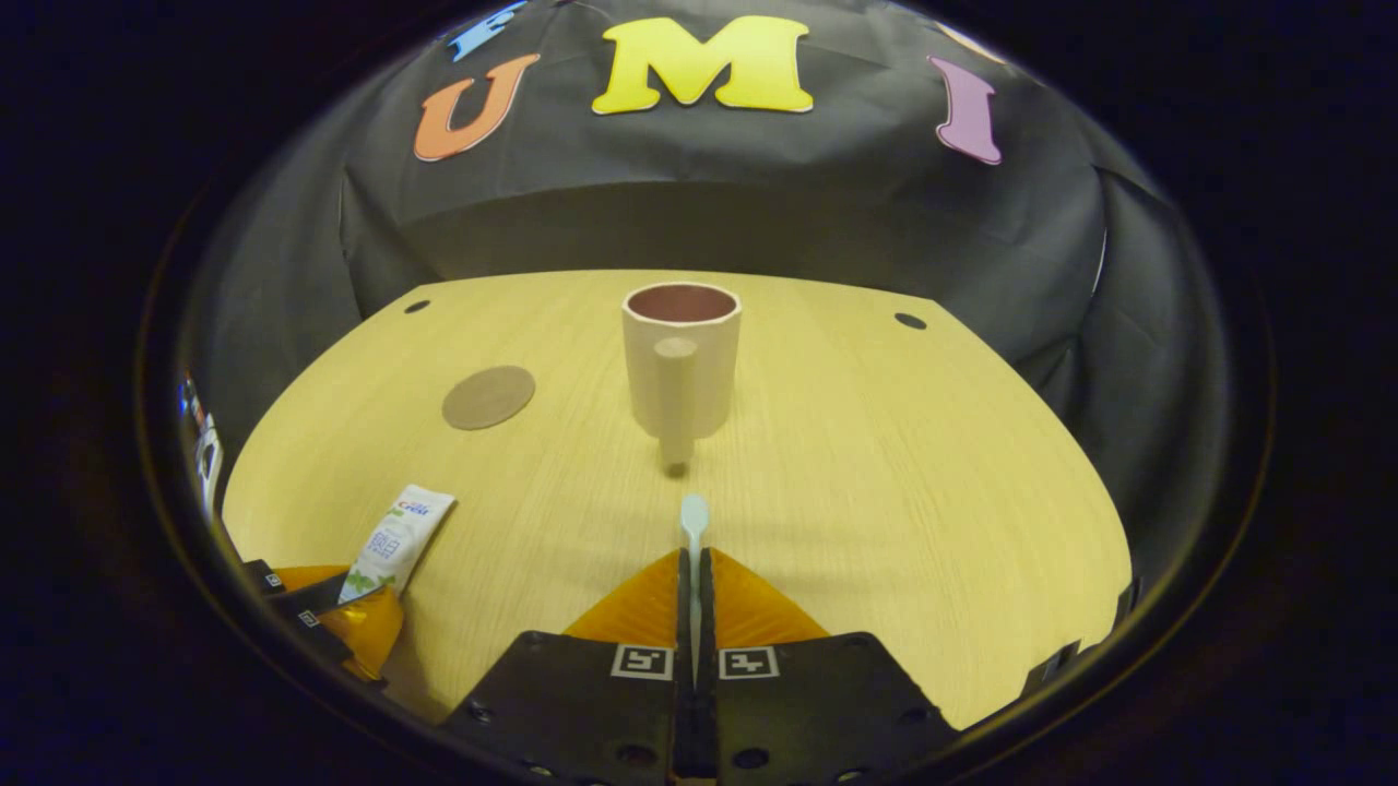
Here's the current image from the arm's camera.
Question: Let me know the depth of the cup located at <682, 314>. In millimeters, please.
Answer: Around 259 mm.

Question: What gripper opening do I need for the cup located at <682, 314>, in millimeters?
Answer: Somewhere near 70 mm.

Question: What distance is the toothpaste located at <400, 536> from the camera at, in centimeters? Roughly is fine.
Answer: Estimated at 17 cm.

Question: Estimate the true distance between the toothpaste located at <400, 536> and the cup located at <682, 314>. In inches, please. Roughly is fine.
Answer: 11 in or so.

